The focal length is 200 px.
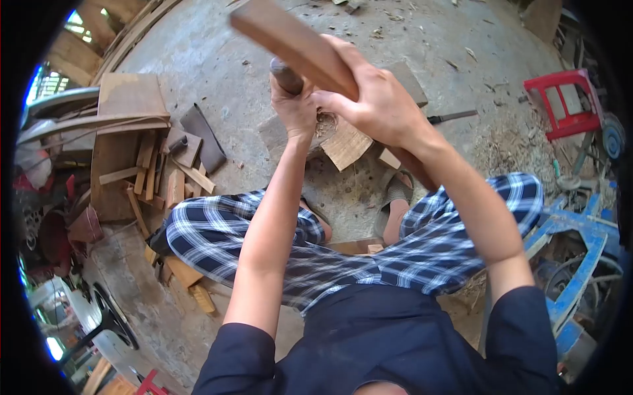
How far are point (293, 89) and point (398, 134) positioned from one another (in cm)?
17.6

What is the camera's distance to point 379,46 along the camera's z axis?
55.9cm

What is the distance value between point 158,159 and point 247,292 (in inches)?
32.30

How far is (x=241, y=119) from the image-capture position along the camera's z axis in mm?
645

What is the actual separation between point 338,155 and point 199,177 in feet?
1.710

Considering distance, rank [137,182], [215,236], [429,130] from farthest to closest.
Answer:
1. [137,182]
2. [215,236]
3. [429,130]

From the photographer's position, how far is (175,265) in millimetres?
664

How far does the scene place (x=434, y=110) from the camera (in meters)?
0.584

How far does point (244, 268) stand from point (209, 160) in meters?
0.549

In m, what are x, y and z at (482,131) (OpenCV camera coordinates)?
(0.633, -0.268, 0.581)

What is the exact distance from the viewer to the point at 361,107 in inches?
7.21

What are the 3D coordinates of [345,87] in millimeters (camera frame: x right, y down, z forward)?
(24, -117, 188)

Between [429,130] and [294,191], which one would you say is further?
[294,191]

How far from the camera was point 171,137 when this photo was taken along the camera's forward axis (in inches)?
24.73

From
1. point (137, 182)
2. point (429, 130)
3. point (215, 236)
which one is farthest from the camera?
point (137, 182)

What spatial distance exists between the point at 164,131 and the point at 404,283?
98.6 centimetres

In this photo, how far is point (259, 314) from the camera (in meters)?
0.204

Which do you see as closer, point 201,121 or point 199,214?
point 199,214

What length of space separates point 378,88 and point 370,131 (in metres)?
0.045

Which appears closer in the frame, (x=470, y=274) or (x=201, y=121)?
(x=470, y=274)

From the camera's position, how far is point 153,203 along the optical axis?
2.213 feet

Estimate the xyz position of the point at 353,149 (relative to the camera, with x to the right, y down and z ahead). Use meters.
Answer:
(0.077, -0.124, 0.486)

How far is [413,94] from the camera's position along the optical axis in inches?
17.94
